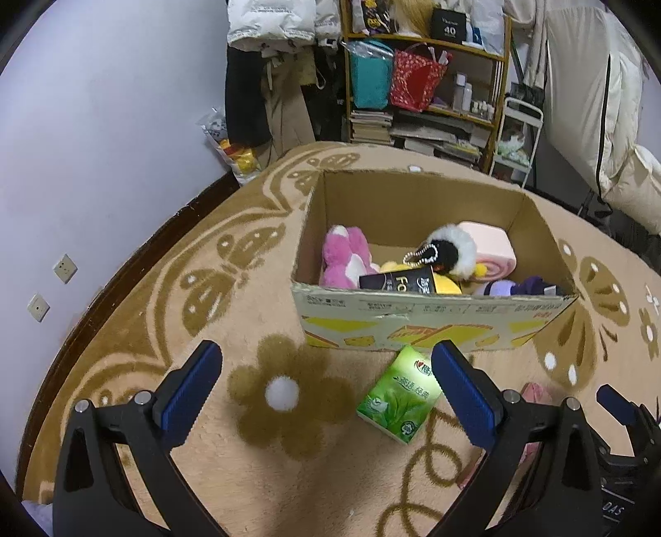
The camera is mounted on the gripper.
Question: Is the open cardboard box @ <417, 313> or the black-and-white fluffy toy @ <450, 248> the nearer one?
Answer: Should be the open cardboard box.

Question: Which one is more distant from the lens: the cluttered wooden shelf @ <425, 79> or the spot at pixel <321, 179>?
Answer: That's the cluttered wooden shelf @ <425, 79>.

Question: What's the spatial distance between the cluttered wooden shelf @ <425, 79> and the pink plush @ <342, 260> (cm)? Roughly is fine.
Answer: About 95 cm apart.

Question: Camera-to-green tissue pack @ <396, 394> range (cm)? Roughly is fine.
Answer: Maybe 18 cm.

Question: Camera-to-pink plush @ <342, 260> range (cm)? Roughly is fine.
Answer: 24 cm from the camera.

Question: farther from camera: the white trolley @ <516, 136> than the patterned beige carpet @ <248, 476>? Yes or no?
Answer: Yes.

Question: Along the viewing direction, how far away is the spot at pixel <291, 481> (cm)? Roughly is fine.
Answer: Estimated at 16 cm.

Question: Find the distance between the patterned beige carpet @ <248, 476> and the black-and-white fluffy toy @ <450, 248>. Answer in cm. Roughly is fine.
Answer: Somewhere around 28 cm.

